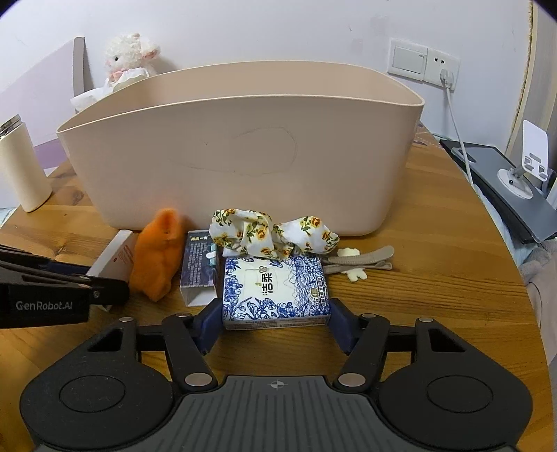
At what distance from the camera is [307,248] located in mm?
156

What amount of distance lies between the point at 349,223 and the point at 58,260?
289 mm

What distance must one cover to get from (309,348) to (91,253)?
8.59 inches

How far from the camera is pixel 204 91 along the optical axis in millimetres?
290

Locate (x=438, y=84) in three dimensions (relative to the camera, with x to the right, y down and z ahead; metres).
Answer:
(0.371, -0.366, 0.424)

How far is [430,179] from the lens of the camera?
286 mm

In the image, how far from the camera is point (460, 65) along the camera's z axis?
0.373 m

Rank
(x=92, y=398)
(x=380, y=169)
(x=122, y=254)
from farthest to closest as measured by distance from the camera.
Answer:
(x=122, y=254) > (x=380, y=169) > (x=92, y=398)

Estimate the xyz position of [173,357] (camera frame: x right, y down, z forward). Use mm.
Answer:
(-30, 33, 66)

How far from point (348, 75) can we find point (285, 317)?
0.283 meters

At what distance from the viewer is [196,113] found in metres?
0.125

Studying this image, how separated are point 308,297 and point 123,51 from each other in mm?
613

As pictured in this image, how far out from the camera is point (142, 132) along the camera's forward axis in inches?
5.30

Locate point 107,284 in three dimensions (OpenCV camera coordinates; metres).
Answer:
(-0.114, 0.027, 0.148)

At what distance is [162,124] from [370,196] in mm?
142

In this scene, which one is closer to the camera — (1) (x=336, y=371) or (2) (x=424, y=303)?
(1) (x=336, y=371)

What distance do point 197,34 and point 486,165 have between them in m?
0.700

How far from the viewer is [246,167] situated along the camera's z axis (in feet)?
0.507

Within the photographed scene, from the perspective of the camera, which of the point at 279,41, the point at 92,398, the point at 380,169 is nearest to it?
the point at 92,398

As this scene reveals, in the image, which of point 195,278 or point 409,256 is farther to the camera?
point 409,256

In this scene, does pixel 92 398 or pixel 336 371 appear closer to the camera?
pixel 92 398

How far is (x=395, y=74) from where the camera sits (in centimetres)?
44.0

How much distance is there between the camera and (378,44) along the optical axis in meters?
0.400
